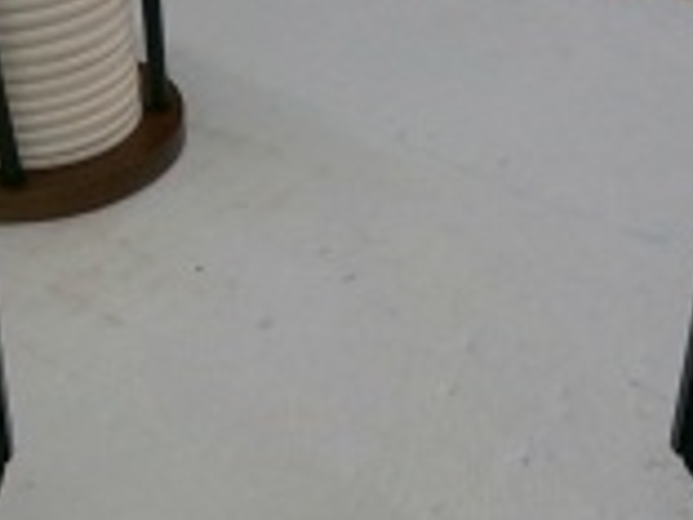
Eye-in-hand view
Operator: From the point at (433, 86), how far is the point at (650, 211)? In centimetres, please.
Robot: ~10.5 cm
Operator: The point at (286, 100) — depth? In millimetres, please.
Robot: 371 mm.
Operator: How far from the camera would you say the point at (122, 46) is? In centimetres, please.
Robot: It's 31.1 cm away.
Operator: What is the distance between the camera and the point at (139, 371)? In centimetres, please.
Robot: It's 24.5 cm away.
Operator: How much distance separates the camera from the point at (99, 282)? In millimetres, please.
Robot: Somewhere near 275 mm.
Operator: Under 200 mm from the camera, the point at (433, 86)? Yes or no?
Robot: no
